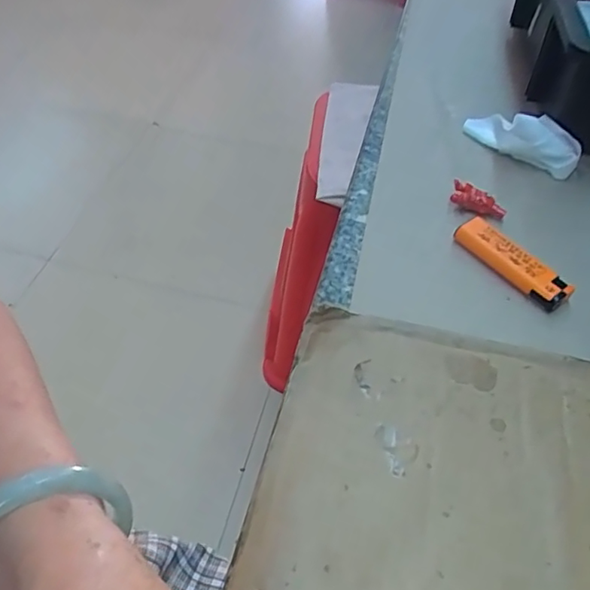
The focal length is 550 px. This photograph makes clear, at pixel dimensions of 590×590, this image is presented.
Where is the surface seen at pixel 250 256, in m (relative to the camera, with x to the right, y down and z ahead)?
(-0.153, -0.135, 1.927)

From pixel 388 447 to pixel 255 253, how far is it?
5.409ft

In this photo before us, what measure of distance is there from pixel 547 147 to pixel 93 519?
404 mm

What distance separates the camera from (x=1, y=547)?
20.1 centimetres

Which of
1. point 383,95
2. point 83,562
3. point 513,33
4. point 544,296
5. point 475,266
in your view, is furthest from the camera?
point 475,266

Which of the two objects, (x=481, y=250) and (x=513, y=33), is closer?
(x=481, y=250)

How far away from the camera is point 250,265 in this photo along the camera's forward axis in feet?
6.373

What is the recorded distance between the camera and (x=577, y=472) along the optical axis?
0.272 m

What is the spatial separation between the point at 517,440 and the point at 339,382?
0.095 meters

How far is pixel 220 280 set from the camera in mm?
2035

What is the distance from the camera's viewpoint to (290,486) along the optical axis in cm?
25.8

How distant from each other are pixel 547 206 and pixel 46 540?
0.442 meters

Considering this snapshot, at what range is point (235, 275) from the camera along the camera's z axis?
207.3 centimetres

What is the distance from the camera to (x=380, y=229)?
5.592 feet

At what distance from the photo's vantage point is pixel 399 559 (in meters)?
0.239

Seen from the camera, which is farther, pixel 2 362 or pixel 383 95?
pixel 383 95

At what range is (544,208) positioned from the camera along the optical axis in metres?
0.476

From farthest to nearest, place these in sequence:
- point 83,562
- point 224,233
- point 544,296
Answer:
1. point 224,233
2. point 544,296
3. point 83,562

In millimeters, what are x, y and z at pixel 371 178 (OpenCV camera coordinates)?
(59, -90, 427)

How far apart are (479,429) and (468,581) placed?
0.073 meters

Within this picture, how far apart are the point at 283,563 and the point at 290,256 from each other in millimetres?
876

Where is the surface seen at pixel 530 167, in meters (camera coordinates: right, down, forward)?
(0.191, -0.104, 0.449)

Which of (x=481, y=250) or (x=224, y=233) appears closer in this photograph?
(x=481, y=250)
